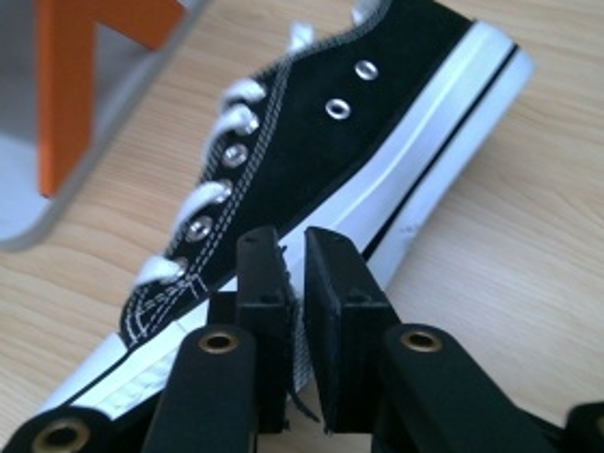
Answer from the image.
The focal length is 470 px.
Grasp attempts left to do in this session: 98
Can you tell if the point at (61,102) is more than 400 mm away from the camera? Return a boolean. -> False
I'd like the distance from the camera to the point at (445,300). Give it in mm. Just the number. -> 217
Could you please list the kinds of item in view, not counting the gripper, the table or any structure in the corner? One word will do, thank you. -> Shoe
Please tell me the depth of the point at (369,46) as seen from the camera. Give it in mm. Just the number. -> 181
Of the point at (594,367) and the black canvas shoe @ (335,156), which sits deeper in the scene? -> point at (594,367)
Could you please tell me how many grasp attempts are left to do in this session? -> There are 98 grasp attempts left to do in this session.
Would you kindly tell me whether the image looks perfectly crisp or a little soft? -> The image looks a little soft and slightly grainy.
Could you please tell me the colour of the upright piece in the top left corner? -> The upright piece in the top left corner is orange.
